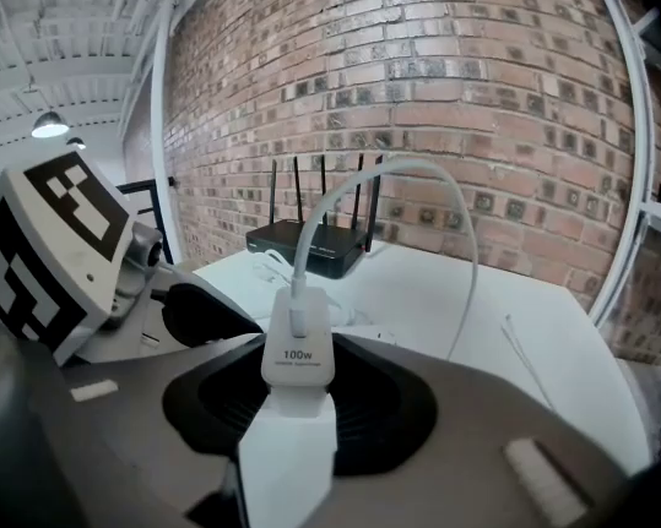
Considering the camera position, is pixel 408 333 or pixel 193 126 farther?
pixel 193 126

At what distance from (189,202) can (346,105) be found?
1.235 metres

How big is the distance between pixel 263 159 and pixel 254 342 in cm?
69.9

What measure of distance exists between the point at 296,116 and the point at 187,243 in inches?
57.88

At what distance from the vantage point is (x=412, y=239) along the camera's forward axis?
0.470m

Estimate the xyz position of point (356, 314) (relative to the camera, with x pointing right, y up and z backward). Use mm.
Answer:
(35, -68, -250)

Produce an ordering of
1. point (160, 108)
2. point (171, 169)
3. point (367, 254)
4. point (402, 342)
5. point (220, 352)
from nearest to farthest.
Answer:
1. point (220, 352)
2. point (402, 342)
3. point (367, 254)
4. point (160, 108)
5. point (171, 169)

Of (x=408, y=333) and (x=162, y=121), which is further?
(x=162, y=121)

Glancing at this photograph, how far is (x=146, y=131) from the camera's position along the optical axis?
116.1 cm

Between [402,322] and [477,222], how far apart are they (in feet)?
1.073

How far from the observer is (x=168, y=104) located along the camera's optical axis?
0.799 m

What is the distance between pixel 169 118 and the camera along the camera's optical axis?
84.6 centimetres

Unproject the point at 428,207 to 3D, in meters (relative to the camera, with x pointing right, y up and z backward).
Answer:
(0.242, 0.132, -0.419)

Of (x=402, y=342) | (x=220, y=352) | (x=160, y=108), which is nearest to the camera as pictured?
(x=220, y=352)

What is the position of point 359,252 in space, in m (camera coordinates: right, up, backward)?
(0.065, 0.024, -0.406)

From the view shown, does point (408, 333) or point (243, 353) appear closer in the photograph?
point (243, 353)

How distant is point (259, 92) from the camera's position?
1.566 feet

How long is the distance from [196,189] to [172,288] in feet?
3.899

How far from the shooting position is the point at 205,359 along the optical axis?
59 millimetres

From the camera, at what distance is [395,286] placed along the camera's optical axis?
0.322 meters

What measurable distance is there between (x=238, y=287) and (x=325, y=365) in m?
0.261

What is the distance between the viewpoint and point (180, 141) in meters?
0.858

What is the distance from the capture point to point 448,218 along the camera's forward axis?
15.99 inches
